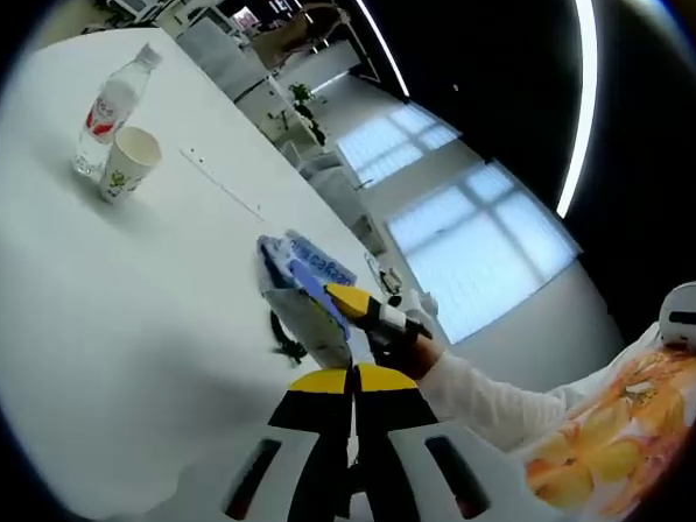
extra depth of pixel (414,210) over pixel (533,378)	1.34 m
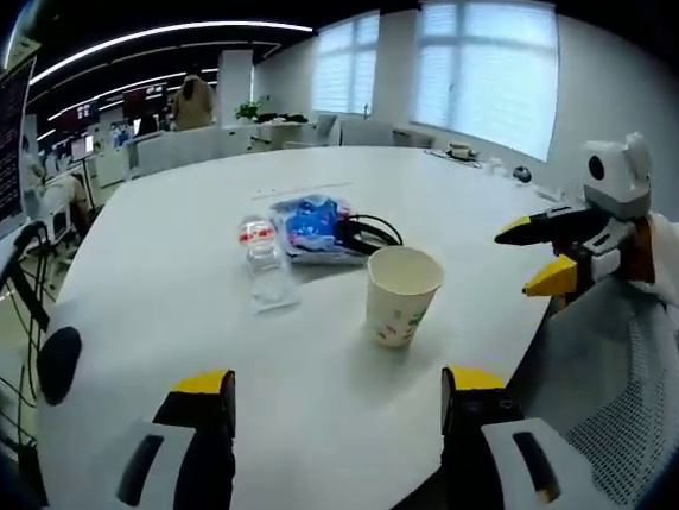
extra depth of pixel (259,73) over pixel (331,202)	4.56 m
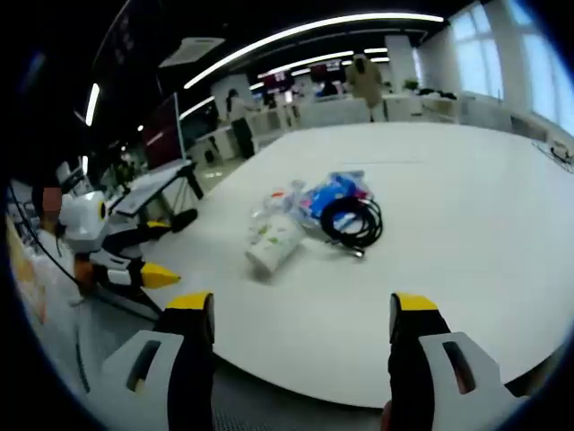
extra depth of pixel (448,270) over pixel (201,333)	0.13 m
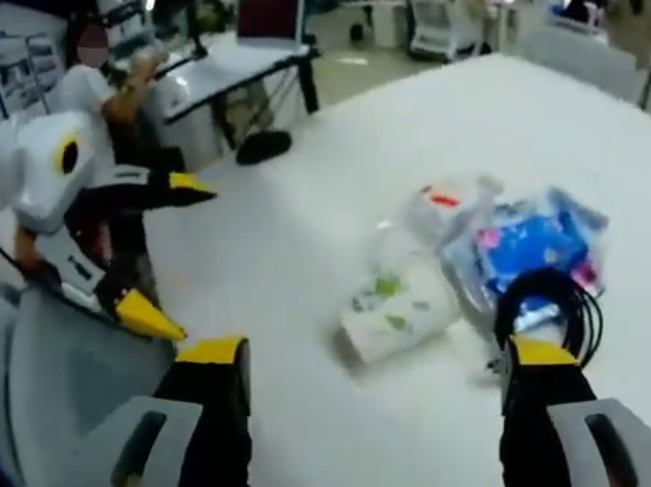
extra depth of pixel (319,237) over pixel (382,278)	0.11 m
